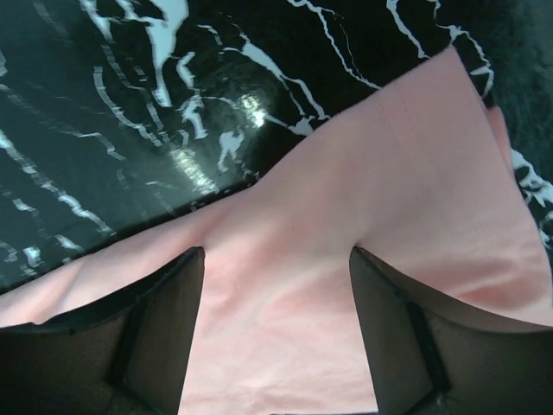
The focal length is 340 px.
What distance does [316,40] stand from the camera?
0.116 m

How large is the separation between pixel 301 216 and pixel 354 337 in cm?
9.5

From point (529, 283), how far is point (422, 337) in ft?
0.311

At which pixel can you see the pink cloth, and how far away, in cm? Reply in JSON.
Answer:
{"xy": [406, 190], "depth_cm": 13.2}

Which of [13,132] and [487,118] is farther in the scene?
[13,132]

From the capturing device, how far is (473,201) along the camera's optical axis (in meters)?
0.126

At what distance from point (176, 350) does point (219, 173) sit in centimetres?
8.0

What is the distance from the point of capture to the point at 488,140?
116 mm

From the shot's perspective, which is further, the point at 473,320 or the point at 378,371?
the point at 378,371

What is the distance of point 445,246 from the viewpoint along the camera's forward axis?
0.139 metres

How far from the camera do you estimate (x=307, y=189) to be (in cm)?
14.2

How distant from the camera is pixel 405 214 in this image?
137 millimetres

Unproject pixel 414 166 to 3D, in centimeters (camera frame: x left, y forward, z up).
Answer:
(-5.0, 12.6, 1.7)

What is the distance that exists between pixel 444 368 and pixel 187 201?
5.48 inches

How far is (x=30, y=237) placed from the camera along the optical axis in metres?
0.227

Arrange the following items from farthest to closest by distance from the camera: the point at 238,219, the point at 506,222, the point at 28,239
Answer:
the point at 28,239
the point at 238,219
the point at 506,222

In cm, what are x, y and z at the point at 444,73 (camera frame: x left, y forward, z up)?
(-5.5, 11.1, 4.5)

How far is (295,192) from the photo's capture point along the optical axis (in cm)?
14.4
